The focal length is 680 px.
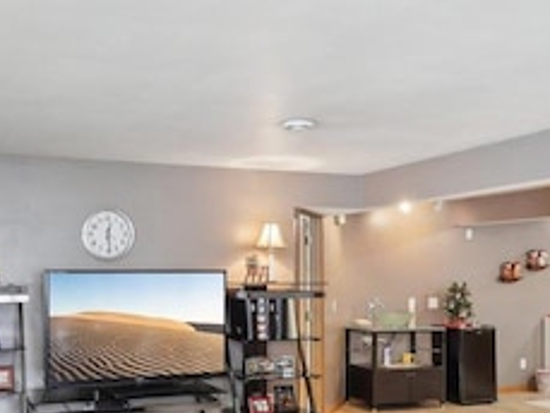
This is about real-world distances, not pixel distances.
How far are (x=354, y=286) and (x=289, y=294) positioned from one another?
2009 mm

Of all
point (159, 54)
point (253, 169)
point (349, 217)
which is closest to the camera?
point (159, 54)

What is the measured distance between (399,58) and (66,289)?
2919 mm

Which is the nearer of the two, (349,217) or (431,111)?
(431,111)

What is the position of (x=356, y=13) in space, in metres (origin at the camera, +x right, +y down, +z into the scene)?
(0.26, -0.66, 2.51)

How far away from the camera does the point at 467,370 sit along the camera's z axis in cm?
758

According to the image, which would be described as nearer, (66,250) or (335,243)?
(66,250)

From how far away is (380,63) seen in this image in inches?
123

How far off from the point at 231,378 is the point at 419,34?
10.5ft

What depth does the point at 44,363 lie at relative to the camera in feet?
15.8

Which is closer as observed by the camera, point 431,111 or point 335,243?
point 431,111

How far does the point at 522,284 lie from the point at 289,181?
12.5 ft

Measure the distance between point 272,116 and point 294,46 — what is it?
1.20 meters

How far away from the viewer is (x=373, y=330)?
704 centimetres

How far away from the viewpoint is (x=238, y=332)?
5460 mm

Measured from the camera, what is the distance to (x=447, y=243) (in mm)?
8100

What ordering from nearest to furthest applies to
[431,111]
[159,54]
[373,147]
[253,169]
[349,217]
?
[159,54], [431,111], [373,147], [253,169], [349,217]

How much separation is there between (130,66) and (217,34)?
0.53 m

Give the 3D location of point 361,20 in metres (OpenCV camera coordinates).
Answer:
(0.28, -0.65, 2.58)

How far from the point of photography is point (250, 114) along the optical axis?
3.95 metres

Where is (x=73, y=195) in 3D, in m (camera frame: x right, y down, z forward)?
(-1.63, -0.08, 5.28)

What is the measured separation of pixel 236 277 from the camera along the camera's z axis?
5.98 meters

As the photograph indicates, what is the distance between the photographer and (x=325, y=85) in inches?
135
